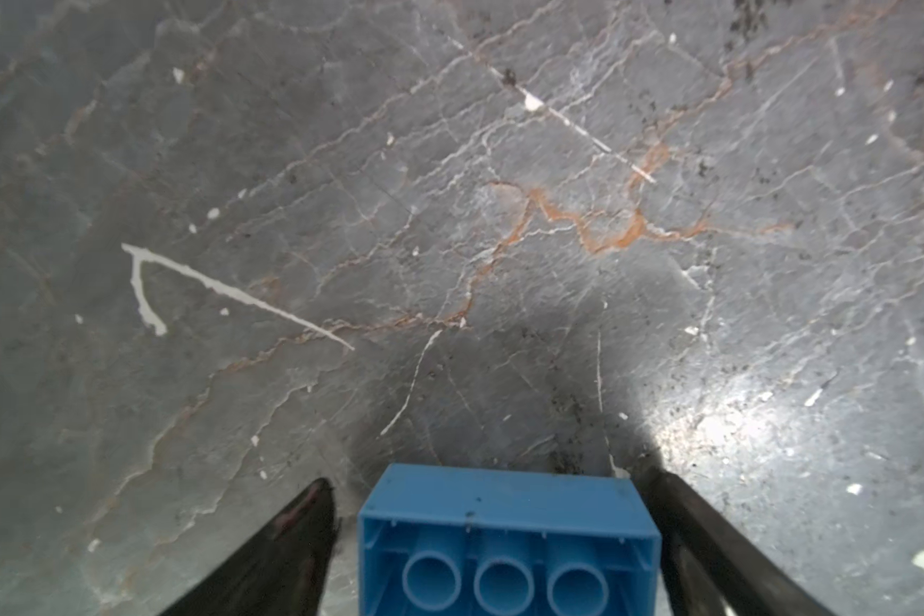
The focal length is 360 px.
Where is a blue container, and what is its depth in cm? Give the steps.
Location: (493, 552)
Endpoints: (360, 549), (660, 549)
Size in the image = 660 - 360 = 300 px
Actual size ~ 6.3 cm
Depth = focal length * actual size / size in the image = 360 * 6.3 / 300 = 7.6 cm
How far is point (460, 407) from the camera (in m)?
0.10
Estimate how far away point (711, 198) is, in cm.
9.0
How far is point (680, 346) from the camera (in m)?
0.09
